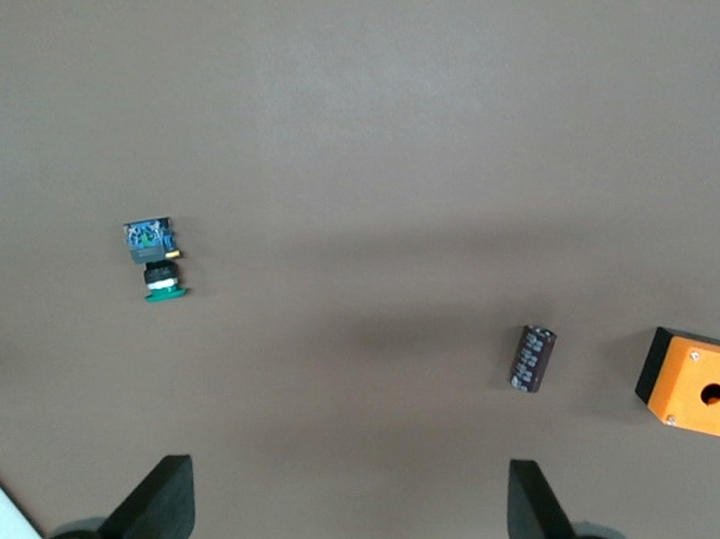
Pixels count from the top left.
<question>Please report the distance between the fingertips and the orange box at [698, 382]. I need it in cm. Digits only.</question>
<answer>43.6</answer>
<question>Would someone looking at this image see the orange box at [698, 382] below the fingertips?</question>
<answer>no</answer>
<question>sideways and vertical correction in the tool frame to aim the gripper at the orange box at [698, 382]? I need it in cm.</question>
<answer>29.4 to the right and 7.3 down</answer>
